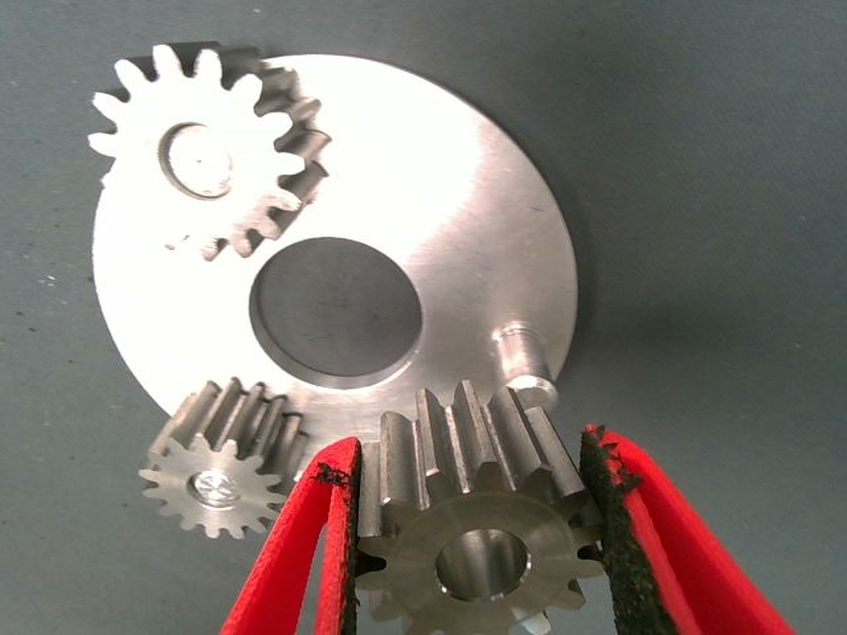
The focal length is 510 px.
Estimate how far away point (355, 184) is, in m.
0.128
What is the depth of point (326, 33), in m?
0.118
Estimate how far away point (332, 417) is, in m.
0.164
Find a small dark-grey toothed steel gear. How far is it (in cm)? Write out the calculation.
Pixel: (216, 139)
Edge pixels: (146, 200), (278, 68)
Apparent size = sqrt((278 - 146)^2 + (200 - 68)^2) = 187 px
True size ≈ 3.8 cm
Depth = focal length * true size / apparent size = 510 * 3.8 / 187 = 10.4 cm
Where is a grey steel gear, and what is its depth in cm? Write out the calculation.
Pixel: (478, 512)
Edge pixels: (360, 508), (594, 508)
Apparent size = 594 - 360 = 234 px
True size ≈ 3.8 cm
Depth = focal length * true size / apparent size = 510 * 3.8 / 234 = 8.3 cm
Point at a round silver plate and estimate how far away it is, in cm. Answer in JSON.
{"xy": [430, 185], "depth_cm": 12.9}
